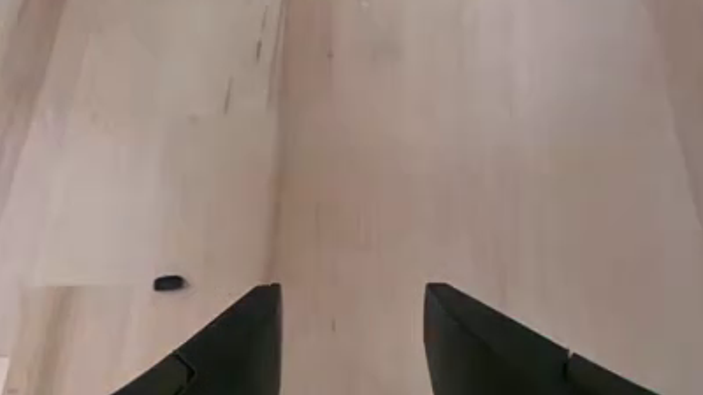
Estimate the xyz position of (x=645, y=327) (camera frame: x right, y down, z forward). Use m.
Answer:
(0.077, 0.034, 0.154)

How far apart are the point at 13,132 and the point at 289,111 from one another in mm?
125

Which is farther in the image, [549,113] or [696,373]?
[549,113]

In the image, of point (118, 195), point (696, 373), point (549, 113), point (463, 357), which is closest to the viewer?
point (463, 357)

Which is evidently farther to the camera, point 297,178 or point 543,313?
point 297,178

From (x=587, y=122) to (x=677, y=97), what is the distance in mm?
26

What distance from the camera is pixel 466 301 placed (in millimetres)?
98

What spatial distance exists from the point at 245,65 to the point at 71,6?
105mm

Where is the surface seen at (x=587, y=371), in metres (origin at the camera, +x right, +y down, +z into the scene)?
(0.029, 0.022, 0.072)

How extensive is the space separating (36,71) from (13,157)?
4.3cm

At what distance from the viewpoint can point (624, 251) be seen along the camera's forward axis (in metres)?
0.163

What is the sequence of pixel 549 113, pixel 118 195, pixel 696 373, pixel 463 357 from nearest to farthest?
pixel 463 357
pixel 696 373
pixel 549 113
pixel 118 195

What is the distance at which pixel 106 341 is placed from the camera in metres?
0.184

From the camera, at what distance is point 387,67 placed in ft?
0.670

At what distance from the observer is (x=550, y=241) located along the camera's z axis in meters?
0.168

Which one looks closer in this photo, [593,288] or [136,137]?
[593,288]

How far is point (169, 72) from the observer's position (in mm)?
226

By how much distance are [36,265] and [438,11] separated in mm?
175

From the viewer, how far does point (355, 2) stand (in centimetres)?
22.0

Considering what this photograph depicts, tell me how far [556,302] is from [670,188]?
0.046m

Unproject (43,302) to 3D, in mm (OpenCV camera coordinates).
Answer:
(-112, 38, 196)

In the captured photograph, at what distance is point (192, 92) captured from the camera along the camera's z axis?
0.720ft

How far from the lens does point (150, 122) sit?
0.717 feet
